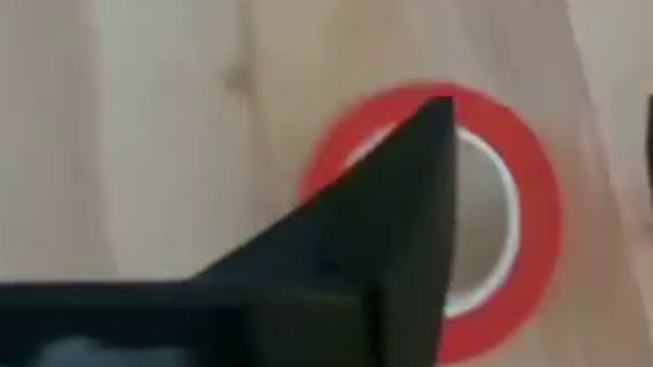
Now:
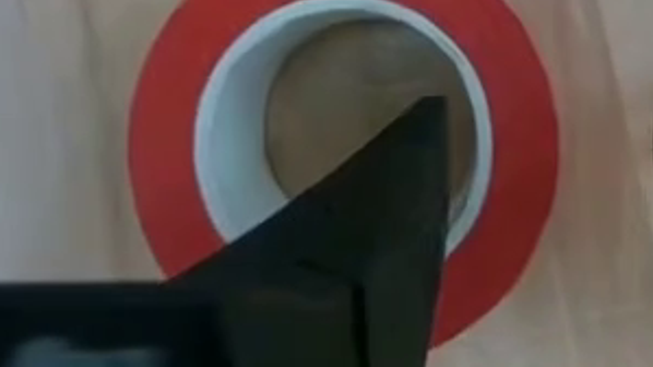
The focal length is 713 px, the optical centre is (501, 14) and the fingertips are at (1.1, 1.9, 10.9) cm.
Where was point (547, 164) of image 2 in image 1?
[552, 249]
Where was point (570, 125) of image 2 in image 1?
[573, 223]
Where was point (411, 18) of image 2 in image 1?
[474, 141]
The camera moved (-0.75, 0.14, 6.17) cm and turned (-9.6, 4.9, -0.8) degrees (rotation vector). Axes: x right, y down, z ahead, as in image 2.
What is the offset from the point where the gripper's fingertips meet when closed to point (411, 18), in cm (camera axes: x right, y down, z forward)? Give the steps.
Match in image 1: (474, 141)
Lens distortion: small
Corrected for the turn = (474, 141) rotated by (9.6, -4.9, 0.8) degrees = (412, 20)
Parallax in y = 20 − 18 = 2 px, too small to triangulate
Depth ≈ 9.8 cm
Right of the camera = (x − centre x) × depth / focal length = (411 − 501) × 9.8 / 713 = -1.2 cm
Down from the camera = (y − centre y) × depth / focal length = (18 − 14) × 9.8 / 713 = 0.1 cm
From the fingertips = (right, down, depth) − fingertips = (-1.2, 0.1, 9.8) − (1.1, 1.9, 10.9) = (-2.3, -1.8, -1.1) cm
If I closed now, would that point be between the fingertips? no
